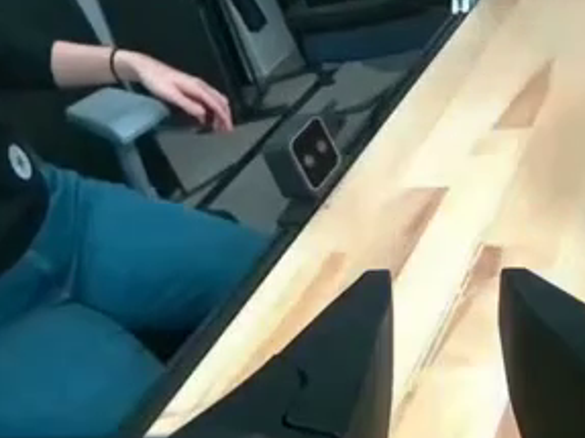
| the spot at [84, 337] distance from viewpoint | 925 millimetres |
| the spot at [408, 221] distance from viewpoint | 425 millimetres |
| the spot at [84, 60] distance from viewpoint | 1077 millimetres |
